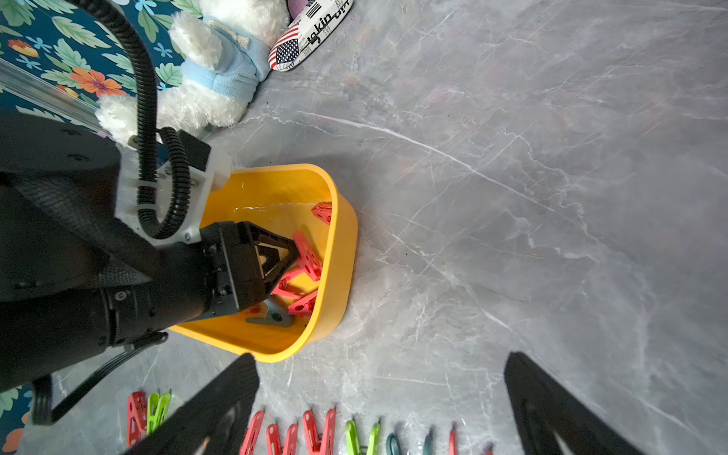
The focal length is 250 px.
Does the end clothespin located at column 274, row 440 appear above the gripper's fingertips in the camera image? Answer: no
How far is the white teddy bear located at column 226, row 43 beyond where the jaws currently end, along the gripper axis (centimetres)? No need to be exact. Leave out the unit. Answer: 33
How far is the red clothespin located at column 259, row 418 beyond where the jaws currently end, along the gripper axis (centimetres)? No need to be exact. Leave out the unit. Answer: 9
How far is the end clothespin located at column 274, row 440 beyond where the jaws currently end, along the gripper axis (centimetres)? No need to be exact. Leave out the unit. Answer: 7
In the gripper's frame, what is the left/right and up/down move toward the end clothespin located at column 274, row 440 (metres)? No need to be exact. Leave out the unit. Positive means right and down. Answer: [-0.10, 0.20]
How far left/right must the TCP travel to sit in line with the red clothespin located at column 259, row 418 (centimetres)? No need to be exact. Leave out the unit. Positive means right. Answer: -12
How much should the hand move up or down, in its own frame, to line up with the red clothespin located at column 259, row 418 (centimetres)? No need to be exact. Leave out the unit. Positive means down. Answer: 20
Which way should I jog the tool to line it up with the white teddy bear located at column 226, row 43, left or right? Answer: left
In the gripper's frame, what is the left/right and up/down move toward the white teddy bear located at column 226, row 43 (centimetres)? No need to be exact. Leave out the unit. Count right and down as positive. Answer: [-20, -13]
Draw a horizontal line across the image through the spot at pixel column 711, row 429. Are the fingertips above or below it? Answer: above
